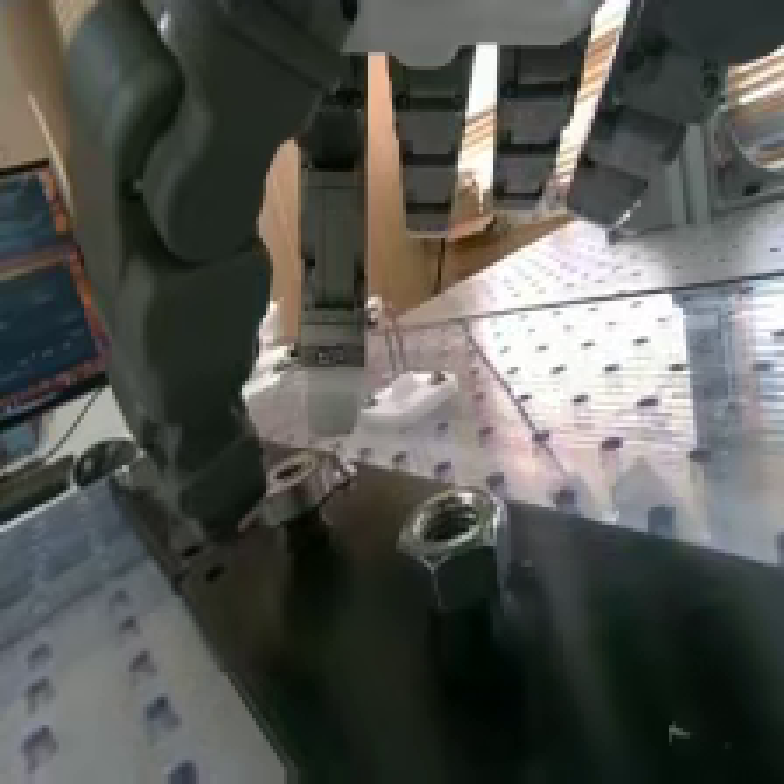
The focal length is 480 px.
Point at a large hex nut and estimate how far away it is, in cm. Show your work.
Pixel: (470, 558)
Endpoints: (400, 551), (495, 551)
Apparent size = 495 - 400 = 95 px
True size ≈ 1.7 cm
Depth = focal length * true size / apparent size = 480 * 1.7 / 95 = 8.6 cm
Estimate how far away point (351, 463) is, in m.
0.184
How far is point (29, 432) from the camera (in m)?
1.156
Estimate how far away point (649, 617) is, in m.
0.080
